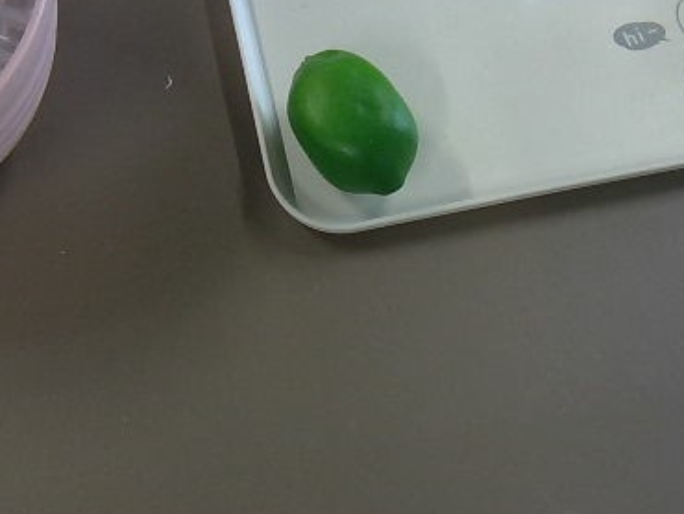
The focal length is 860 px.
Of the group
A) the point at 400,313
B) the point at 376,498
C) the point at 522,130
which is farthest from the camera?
the point at 522,130

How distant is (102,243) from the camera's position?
1.289 feet

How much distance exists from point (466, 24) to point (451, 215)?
0.105 meters

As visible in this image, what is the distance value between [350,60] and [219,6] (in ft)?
0.312

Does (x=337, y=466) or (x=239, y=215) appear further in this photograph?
(x=239, y=215)

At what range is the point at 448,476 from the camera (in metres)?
0.364

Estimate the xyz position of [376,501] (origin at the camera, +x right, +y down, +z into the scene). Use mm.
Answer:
(14, 103, 359)

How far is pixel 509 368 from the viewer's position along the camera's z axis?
381 millimetres

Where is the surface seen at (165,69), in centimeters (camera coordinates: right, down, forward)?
(-8.6, -9.1, 42.5)

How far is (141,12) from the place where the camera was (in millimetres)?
435

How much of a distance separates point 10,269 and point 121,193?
5.9 cm

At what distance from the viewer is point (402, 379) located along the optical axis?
377mm

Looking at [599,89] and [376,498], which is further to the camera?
[599,89]

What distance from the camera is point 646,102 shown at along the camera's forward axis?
16.91 inches

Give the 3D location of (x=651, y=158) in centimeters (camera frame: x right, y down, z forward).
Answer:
(15.1, -4.8, 41.8)

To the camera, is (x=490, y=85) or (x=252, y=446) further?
(x=490, y=85)

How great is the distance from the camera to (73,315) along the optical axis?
381mm

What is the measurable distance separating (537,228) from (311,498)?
0.163 m

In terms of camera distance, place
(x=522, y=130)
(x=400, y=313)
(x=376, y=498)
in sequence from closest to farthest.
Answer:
(x=376, y=498), (x=400, y=313), (x=522, y=130)

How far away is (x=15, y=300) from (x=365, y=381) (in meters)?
0.158

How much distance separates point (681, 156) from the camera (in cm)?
41.8

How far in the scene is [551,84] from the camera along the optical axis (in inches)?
16.94

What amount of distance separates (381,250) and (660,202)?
0.139 m
